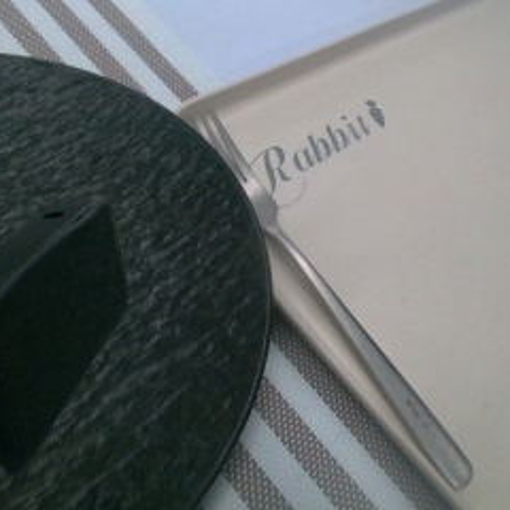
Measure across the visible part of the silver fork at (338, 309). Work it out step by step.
Actual span ≈ 19.9 cm
Edge pixels: (198, 118), (465, 483)
Apparent span = √((465 - 198)² + (483 - 118)²) = 452 px
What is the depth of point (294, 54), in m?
0.262
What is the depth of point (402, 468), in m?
0.176
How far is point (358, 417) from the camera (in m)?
0.181
